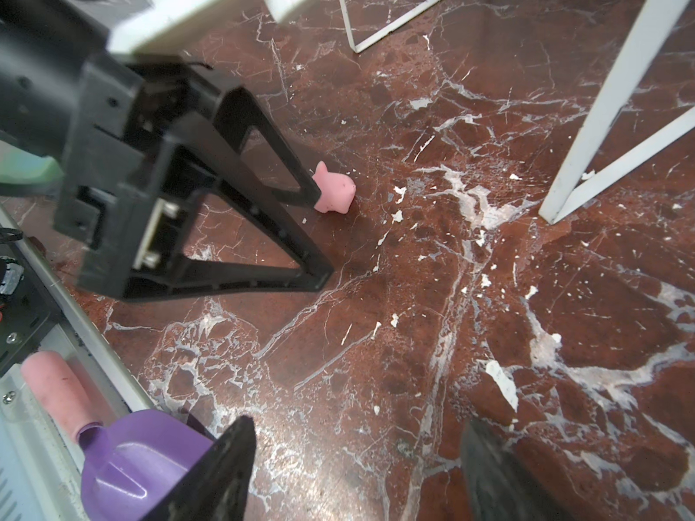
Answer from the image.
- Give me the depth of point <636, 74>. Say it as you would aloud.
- eleven centimetres
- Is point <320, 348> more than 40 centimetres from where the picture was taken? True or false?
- false
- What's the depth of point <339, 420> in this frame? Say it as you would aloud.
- nineteen centimetres
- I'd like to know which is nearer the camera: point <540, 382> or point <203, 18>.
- point <203, 18>
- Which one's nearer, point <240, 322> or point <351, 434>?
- point <351, 434>
